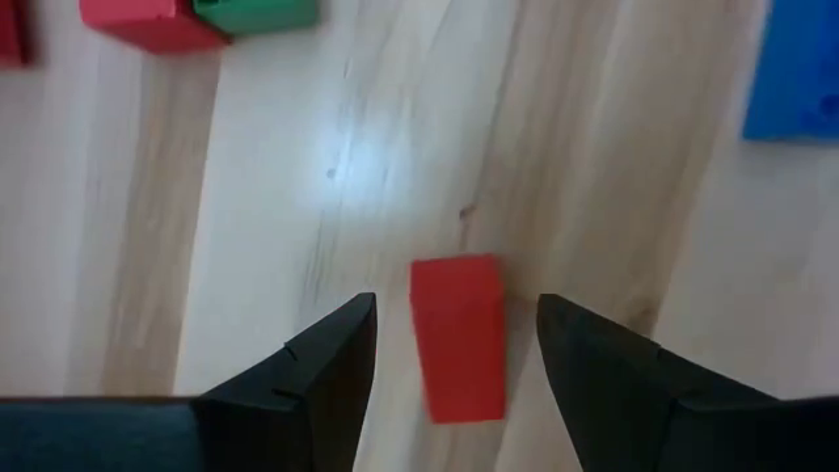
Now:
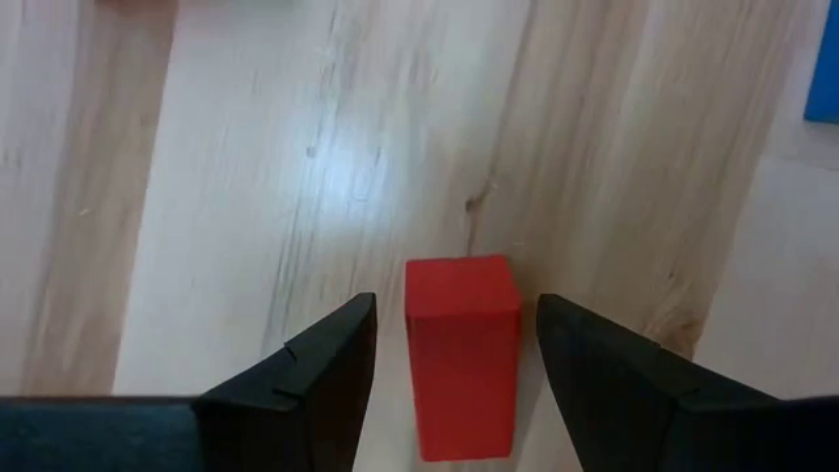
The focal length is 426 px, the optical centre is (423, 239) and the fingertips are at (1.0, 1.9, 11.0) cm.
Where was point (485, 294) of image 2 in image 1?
[475, 287]
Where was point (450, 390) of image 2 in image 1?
[449, 363]
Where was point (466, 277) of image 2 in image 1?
[460, 272]
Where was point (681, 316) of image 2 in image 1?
[640, 303]
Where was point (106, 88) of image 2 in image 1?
[165, 126]
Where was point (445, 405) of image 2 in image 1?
[445, 376]
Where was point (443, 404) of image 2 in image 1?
[444, 375]
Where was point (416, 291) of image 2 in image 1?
[419, 285]
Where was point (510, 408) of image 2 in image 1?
[499, 376]
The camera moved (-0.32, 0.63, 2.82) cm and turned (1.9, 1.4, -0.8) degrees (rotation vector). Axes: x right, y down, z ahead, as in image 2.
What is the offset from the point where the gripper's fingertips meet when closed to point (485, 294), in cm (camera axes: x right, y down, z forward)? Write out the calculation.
In image 1: (475, 287)
Lens distortion: small
Without the rotation = (475, 287) rotated by (-1.9, -1.4, 0.8) degrees = (464, 302)
Disparity in x = 464 − 485 = -21 px
Pixels from centre = 464 − 423 = 41 px
Depth = (focal length × move right − pixels from centre × move ahead) / disparity = (426 × (-0.32) − 41 × 2.82) / (-21) = (-136.32 − 115.62) / (-21) = -251.94 / (-21) = 12.0 cm
Right of the camera = (x − centre x) × depth / focal length = (485 − 423) × 12.0 / 426 = 1.7 cm
Down from the camera = (y − centre y) × depth / focal length = (294 − 239) × 12.0 / 426 = 1.5 cm
Offset = (right, down, depth) − fingertips = (1.7, 1.5, 12.0) − (1.0, 1.9, 11.0) = (0.7, -0.4, 1.0) cm
Is that point where the fingertips would close? maybe
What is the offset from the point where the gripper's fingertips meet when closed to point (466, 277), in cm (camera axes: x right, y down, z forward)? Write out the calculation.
In image 1: (460, 272)
Lens distortion: small
Without the rotation = (460, 272) rotated by (-1.9, -1.4, 0.8) degrees = (449, 287)
Disparity in x = 449 − 466 = -17 px
Pixels from centre = 449 − 423 = 26 px
Depth = (focal length × move right − pixels from centre × move ahead) / disparity = (426 × (-0.32) − 26 × 2.82) / (-17) = (-136.32 − 73.32) / (-17) = -209.64 / (-17) = 12.3 cm
Right of the camera = (x − centre x) × depth / focal length = (466 − 423) × 12.3 / 426 = 1.2 cm
Down from the camera = (y − centre y) × depth / focal length = (277 − 239) × 12.3 / 426 = 1.1 cm
Offset = (right, down, depth) − fingertips = (1.2, 1.1, 12.3) − (1.0, 1.9, 11.0) = (0.2, -0.8, 1.3) cm
Is that point where the fingertips would close? no
